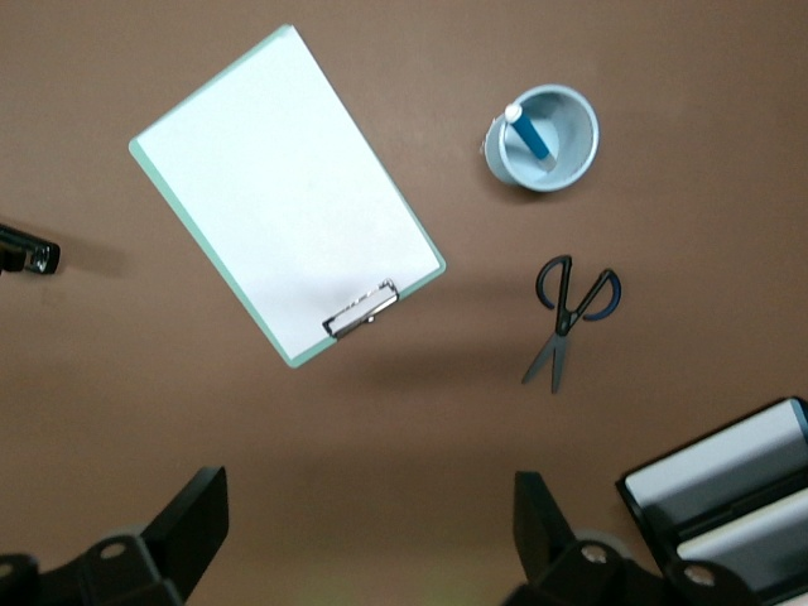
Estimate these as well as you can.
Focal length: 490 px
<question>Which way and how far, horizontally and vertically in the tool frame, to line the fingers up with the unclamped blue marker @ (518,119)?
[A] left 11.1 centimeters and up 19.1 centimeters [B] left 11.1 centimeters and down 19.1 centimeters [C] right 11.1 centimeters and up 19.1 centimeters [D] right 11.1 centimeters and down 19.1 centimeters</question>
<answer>C</answer>
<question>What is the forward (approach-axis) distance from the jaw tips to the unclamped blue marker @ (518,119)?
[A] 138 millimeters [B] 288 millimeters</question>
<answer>B</answer>
